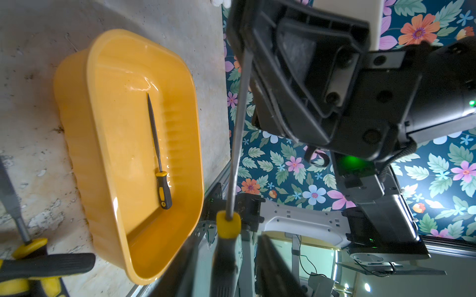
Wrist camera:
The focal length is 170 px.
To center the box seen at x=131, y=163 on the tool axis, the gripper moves 13.6 cm left and 3.2 cm down.
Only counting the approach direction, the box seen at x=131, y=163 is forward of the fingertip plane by 13.5 cm.
